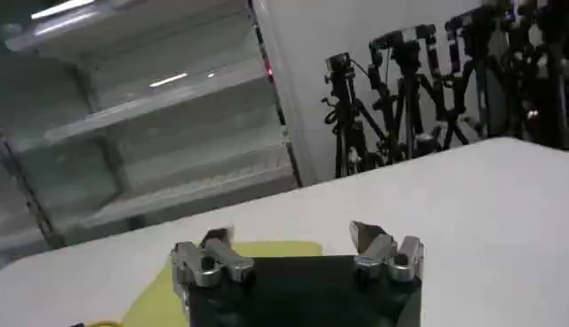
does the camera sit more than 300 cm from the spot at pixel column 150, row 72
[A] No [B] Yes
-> [A] No
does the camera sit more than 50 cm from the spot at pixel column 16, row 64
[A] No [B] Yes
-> [B] Yes
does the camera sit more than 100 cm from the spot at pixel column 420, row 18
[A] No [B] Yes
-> [B] Yes
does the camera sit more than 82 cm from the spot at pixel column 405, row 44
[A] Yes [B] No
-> [A] Yes
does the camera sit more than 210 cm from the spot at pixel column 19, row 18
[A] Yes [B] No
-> [B] No
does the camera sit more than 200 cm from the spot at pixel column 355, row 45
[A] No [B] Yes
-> [A] No
